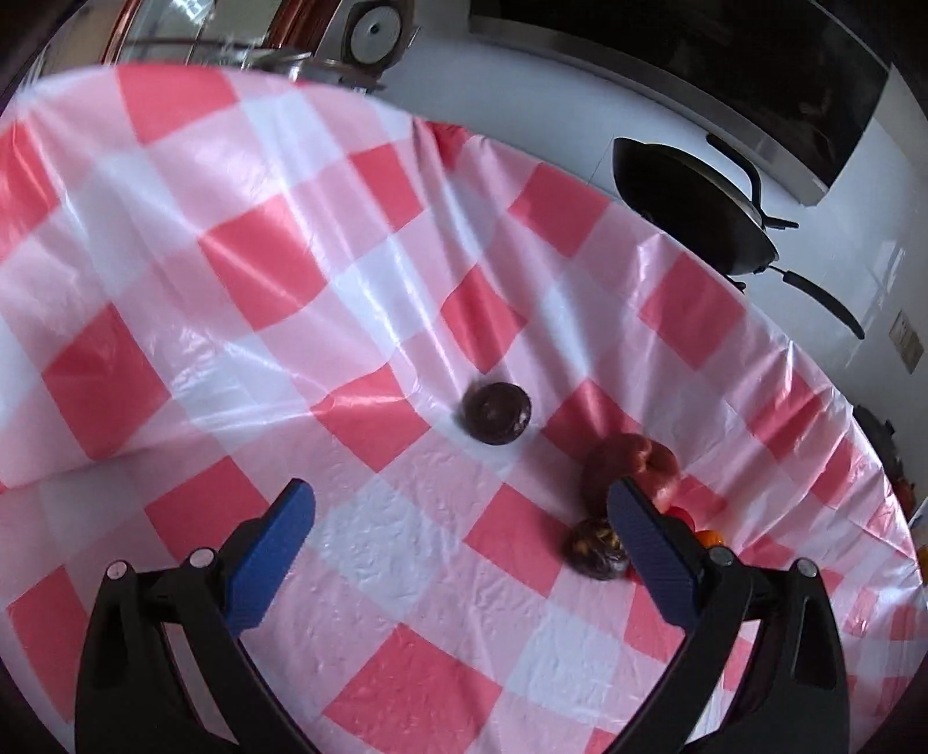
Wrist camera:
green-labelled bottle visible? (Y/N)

N

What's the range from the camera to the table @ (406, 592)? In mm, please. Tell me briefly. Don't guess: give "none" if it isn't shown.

The depth is 137 mm.

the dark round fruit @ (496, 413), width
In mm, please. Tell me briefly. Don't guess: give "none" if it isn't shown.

About 47 mm.

